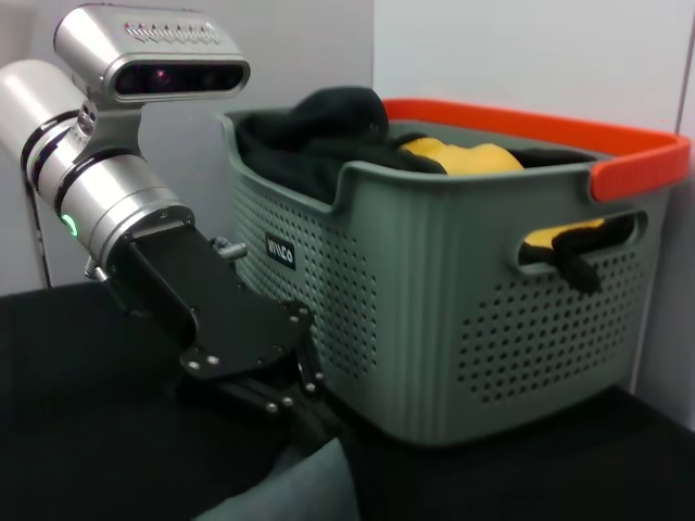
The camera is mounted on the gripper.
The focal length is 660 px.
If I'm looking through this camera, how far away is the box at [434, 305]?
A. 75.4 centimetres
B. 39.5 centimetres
B. 39.5 centimetres
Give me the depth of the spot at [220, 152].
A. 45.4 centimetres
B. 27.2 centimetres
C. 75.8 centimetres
C. 75.8 centimetres
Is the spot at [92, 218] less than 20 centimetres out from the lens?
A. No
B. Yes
A. No
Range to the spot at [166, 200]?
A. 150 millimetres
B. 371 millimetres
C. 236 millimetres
B. 371 millimetres
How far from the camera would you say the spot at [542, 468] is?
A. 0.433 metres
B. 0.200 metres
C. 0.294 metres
A. 0.433 metres
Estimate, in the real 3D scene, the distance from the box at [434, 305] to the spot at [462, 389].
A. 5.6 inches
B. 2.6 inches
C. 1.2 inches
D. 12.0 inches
B. 2.6 inches
